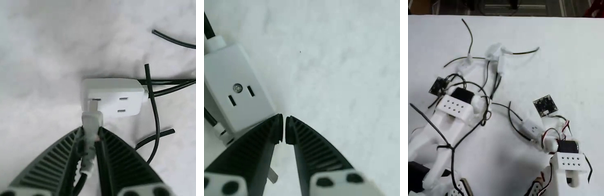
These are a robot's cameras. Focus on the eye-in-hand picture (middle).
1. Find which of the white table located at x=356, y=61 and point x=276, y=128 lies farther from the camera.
white table located at x=356, y=61
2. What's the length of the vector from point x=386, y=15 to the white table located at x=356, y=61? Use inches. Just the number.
1.7
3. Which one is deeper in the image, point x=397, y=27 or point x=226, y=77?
point x=397, y=27
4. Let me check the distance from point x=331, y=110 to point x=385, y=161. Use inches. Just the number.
2.5
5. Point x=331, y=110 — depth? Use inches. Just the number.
5.6
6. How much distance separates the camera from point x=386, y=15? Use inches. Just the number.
5.8
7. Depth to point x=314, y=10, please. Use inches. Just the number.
5.3
